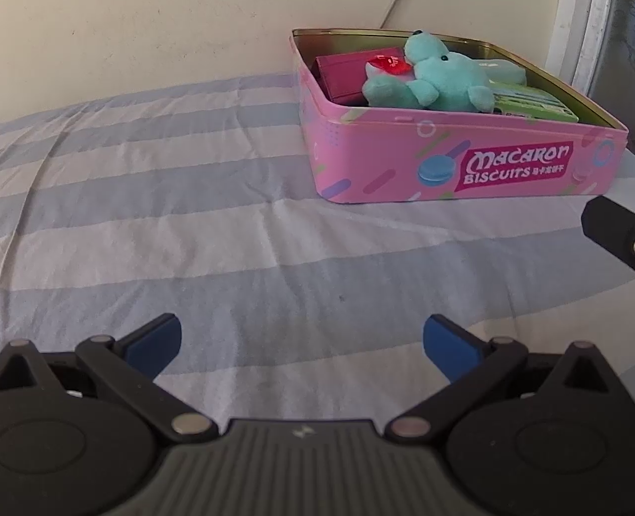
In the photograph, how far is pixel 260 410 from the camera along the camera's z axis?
146 millimetres

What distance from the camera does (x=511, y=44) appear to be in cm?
48.8

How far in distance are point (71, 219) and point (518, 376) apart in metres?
0.27

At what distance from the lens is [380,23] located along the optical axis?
1.413ft

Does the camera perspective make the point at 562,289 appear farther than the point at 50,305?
Yes

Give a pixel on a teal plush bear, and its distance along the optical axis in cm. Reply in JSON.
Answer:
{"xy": [439, 76], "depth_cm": 23.3}

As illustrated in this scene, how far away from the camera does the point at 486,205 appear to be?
0.810 feet

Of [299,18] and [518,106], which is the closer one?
[518,106]

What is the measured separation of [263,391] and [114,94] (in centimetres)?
45.1

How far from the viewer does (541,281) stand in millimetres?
200

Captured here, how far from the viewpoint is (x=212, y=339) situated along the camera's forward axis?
0.554 feet

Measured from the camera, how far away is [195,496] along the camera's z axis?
0.04 m

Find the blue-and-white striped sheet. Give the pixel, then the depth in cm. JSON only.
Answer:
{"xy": [135, 219], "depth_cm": 22.5}

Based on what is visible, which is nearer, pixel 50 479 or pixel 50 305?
pixel 50 479

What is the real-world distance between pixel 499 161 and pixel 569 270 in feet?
0.29

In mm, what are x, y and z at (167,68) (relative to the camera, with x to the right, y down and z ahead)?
(-194, -244, 410)

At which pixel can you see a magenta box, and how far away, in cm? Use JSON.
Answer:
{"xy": [350, 72], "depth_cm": 29.7}

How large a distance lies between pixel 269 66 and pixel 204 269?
356mm

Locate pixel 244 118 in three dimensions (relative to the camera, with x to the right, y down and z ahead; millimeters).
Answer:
(-69, -133, 334)

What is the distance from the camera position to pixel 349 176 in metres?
0.23
